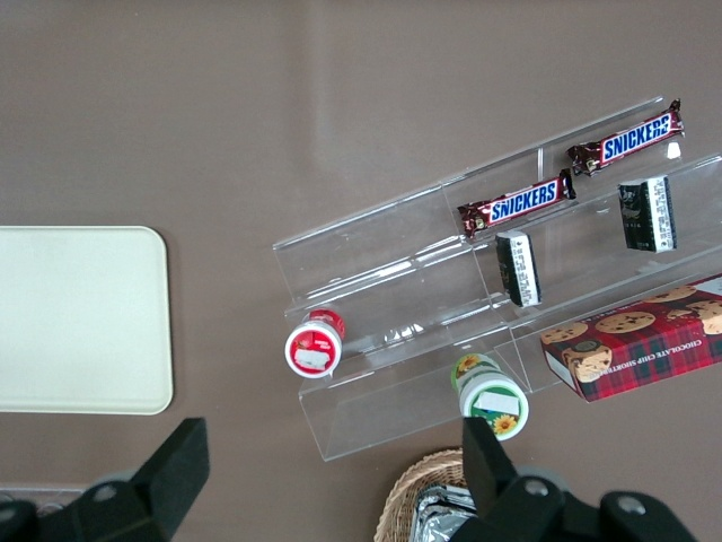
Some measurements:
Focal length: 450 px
- How far back from the lens is point 184,448?
- 12.3 cm.
- If I'm looking through this camera, how far away is point 380,229?
- 56.0 cm.
- What distance separates point 631,228 from the camera?
- 45.2 cm.
